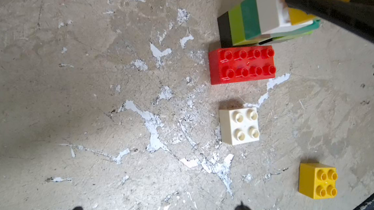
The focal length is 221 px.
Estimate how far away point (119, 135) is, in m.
0.197
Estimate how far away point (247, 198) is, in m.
0.236
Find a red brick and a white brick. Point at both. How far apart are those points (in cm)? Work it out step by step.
Red brick: pixel (242, 65), depth ≈ 21.5 cm
White brick: pixel (238, 125), depth ≈ 21.2 cm
Difference across the image ≈ 5.5 cm
Depth difference = 21.5 - 21.2 = 0.3 cm
Distance = √(difference across the image² + depth difference²) = √(5.5² + 0.3²) = 5.5 cm
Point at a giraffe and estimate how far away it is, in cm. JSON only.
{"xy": [254, 19], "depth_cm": 18.0}
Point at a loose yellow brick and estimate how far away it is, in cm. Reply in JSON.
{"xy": [317, 181], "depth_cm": 23.9}
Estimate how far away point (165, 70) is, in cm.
21.2
